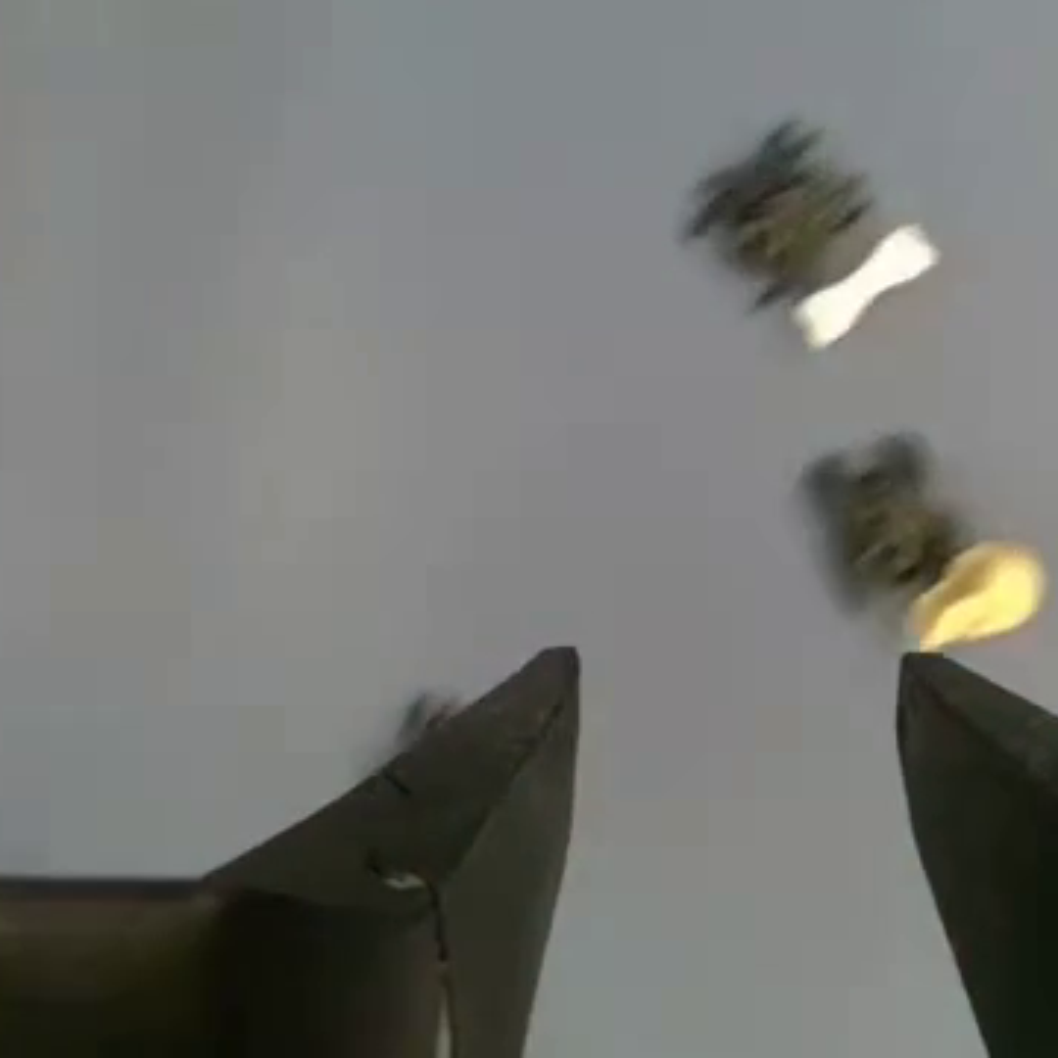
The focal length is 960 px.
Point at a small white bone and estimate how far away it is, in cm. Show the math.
Position in the image: (903, 254)
Edges: (803, 333), (926, 238)
Size in the image = sqrt((926 - 803)**2 + (333 - 238)**2) = 155 px
Physical size ~ 2.9 cm
Depth = focal length * physical size / size in the image = 960 * 2.9 / 155 = 18.0 cm
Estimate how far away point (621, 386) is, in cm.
17.3
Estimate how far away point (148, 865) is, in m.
0.167
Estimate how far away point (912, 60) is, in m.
0.176
